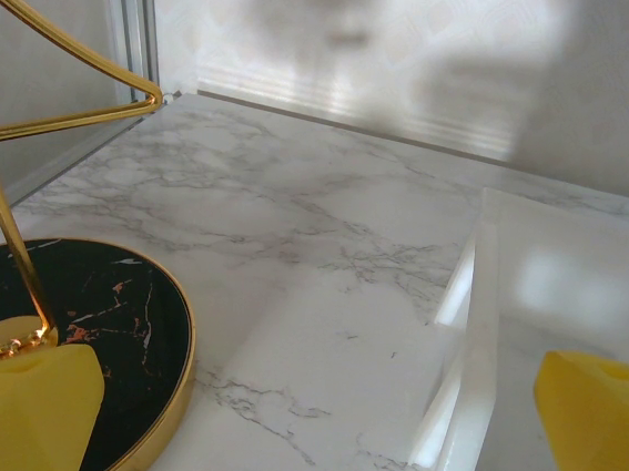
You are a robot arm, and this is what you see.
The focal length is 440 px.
What is the distance between the camera and point (548, 244)? Give it in metres. Answer in JSON.
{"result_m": 0.24}
Using depth, how far is point (283, 298) from point (548, 244)? Give it in metres. Answer in JSON.
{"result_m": 0.15}
What is the distance between the camera and point (170, 114)? Give it in metres. Answer in JSON.
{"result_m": 0.44}
Quick one: depth of point (296, 26)? Give it in metres. Answer in JSON.
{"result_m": 0.44}
Could you work out the distance between point (69, 122) and point (564, 450)? Give it in metres. Answer in JSON.
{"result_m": 0.17}
Give an estimate of the distance between point (170, 114) and point (462, 402). Give it in metres. Answer in JSON.
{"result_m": 0.40}
Which sits closer to the camera, point (283, 298) or point (462, 402), in this frame? Answer in JSON.
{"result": "point (462, 402)"}
Of point (564, 450) and point (69, 122), which has the smaller depth? Answer in JSON.
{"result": "point (564, 450)"}
